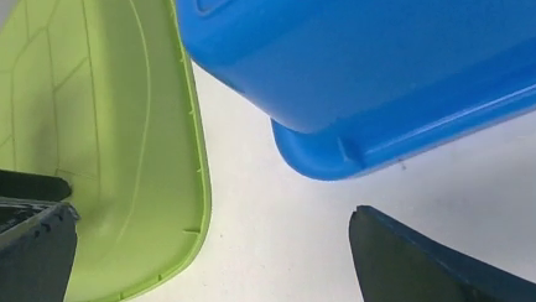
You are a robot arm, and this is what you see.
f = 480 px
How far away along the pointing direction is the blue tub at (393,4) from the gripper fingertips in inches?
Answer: 3 inches
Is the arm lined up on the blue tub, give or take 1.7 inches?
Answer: no
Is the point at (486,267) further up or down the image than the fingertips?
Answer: down
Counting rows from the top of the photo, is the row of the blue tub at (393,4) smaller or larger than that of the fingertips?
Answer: smaller
